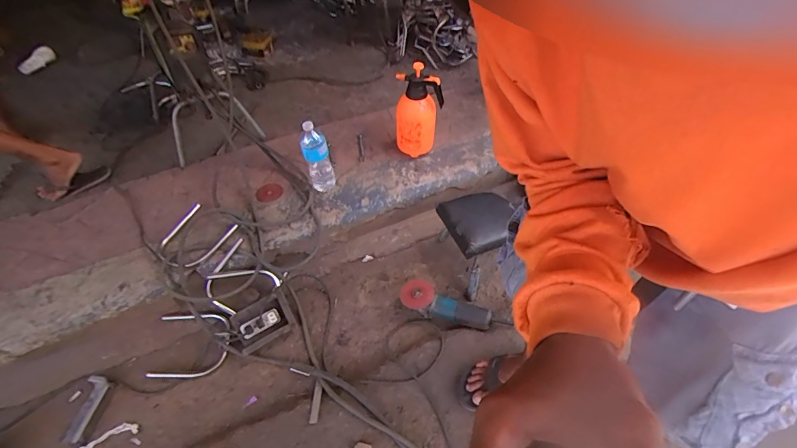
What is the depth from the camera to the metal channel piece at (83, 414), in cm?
101.8
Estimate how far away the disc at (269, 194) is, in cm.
130.3
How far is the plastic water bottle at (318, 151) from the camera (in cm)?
121.8
